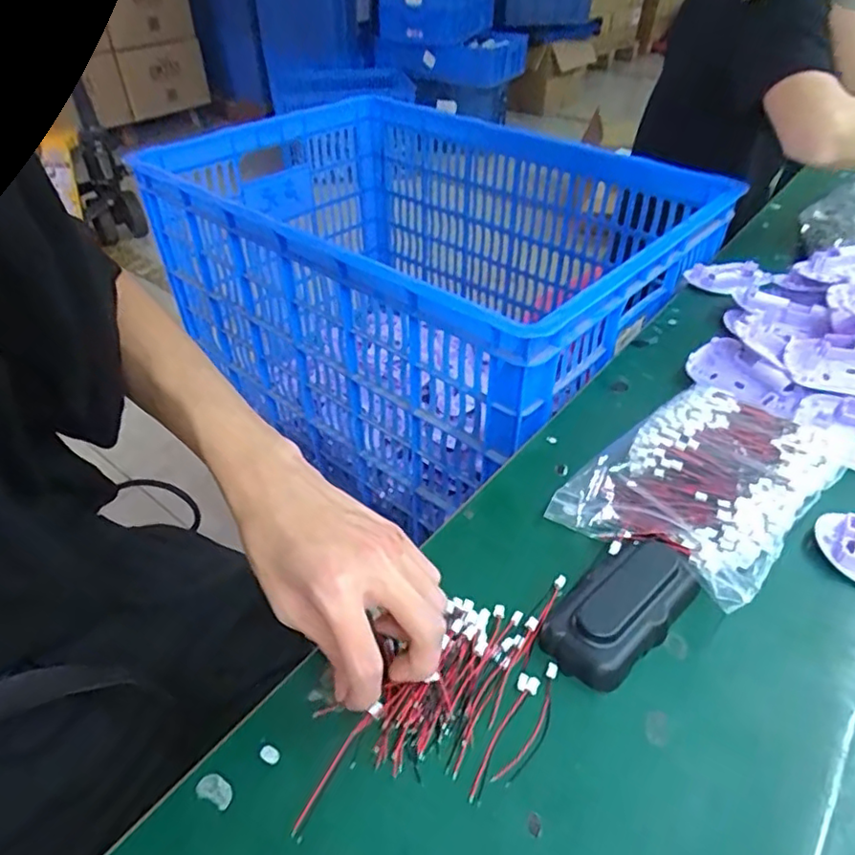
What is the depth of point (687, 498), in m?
0.41
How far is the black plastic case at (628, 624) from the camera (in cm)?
35.5
